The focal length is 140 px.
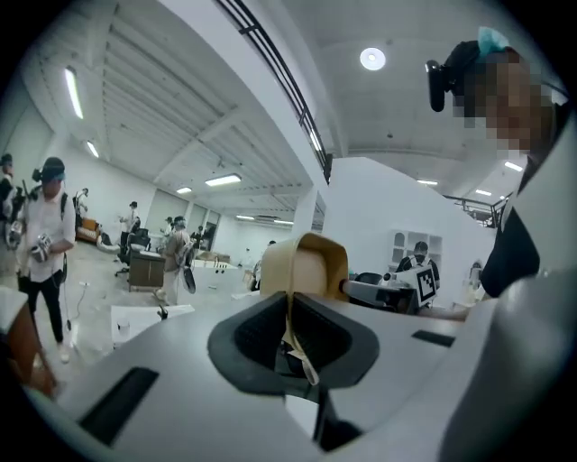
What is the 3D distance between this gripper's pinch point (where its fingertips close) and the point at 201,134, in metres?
2.399

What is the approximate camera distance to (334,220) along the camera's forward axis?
2.827 metres

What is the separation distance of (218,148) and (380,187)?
3248 mm

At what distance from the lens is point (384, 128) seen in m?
3.412

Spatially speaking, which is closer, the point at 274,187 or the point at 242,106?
the point at 242,106

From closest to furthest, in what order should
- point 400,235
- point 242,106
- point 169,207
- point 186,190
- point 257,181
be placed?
point 242,106 < point 400,235 < point 257,181 < point 186,190 < point 169,207

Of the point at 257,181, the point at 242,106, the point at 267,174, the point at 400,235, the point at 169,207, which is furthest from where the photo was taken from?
the point at 169,207

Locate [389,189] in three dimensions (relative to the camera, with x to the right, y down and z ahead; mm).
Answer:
(2098, -818, 2393)

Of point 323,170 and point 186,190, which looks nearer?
point 323,170

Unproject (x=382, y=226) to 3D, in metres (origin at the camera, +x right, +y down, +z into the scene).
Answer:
(1.801, -0.028, 2.287)

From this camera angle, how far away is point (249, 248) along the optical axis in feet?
19.769

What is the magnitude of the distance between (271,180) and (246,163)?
2.225 ft

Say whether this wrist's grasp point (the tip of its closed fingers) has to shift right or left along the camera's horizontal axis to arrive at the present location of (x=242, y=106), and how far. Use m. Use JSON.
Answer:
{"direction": "left", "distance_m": 0.423}

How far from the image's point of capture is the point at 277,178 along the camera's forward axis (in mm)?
2806

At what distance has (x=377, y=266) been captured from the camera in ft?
7.094

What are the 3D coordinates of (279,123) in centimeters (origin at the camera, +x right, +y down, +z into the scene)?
(-9.1, -109.1, 120.4)

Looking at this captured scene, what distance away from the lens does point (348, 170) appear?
2953mm

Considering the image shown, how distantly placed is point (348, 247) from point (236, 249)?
16.896ft

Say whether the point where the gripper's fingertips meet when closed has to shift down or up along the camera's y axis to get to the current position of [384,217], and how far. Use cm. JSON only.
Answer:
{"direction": "up", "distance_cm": 27.4}

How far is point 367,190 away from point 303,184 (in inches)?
57.63

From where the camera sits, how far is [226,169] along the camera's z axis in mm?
2749

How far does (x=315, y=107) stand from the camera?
281.1 centimetres

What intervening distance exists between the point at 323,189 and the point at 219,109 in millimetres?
2211

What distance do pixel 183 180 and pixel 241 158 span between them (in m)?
2.893

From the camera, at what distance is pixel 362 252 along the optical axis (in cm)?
236.8

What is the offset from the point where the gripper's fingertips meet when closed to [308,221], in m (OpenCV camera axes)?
(0.332, -0.166, 2.082)
